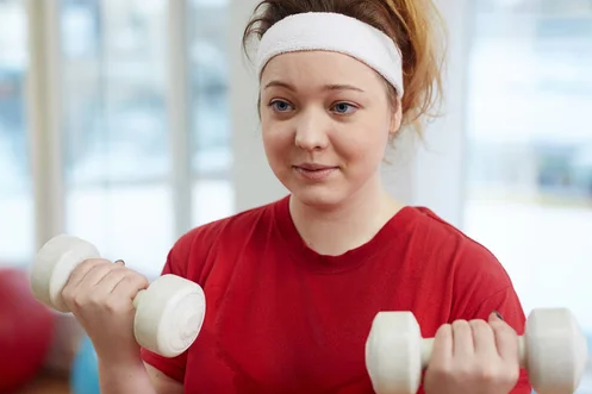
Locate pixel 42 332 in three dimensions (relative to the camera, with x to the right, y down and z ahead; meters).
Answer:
(-1.11, 0.59, 3.36)

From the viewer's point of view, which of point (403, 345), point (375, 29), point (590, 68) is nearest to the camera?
point (403, 345)

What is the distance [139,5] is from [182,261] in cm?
225

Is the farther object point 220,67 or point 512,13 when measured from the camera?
point 220,67

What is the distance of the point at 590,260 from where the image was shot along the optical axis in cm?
253

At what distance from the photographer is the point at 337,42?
1.00 meters

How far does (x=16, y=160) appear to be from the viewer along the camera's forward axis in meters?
3.76

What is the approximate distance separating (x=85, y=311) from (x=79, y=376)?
4.96 ft

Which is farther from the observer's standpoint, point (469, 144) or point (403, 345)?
point (469, 144)

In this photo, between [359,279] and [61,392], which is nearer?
[359,279]

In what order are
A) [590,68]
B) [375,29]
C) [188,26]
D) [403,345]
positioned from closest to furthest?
[403,345] < [375,29] < [590,68] < [188,26]

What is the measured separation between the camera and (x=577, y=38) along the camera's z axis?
8.06 feet

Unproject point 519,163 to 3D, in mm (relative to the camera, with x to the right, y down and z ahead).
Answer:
(752, -112, 2592)

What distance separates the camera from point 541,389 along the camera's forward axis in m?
0.88

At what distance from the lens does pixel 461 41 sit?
204 cm

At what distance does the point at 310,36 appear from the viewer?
1.01 metres

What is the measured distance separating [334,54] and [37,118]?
2.77 meters

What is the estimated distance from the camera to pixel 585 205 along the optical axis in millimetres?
2550

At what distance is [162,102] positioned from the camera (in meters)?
3.28

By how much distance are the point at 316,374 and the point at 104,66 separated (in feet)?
8.30

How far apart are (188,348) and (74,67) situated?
2.57 m

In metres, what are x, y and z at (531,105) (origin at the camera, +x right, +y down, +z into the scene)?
(0.78, -0.30, 2.54)

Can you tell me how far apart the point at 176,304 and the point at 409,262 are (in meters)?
0.32
